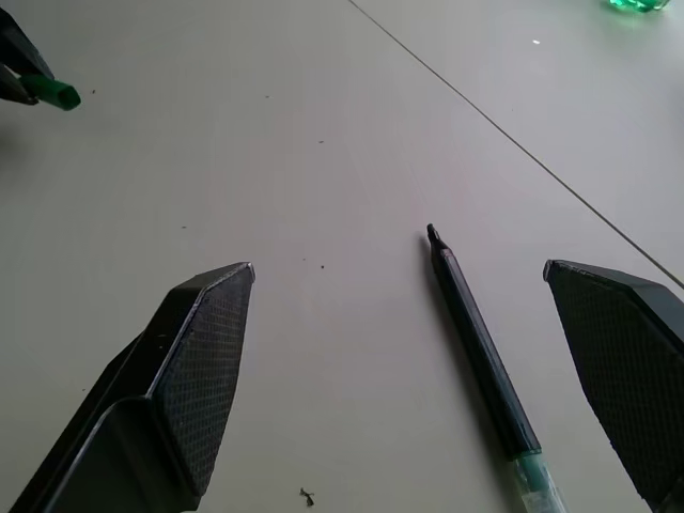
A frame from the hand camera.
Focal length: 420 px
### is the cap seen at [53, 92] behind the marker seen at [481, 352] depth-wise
Yes

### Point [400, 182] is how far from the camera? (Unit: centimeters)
21.9 centimeters

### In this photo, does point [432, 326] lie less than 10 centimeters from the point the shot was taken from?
No

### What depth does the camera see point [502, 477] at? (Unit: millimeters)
131 millimeters

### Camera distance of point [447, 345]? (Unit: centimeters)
15.9 centimeters

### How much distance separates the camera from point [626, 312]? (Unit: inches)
2.8 inches

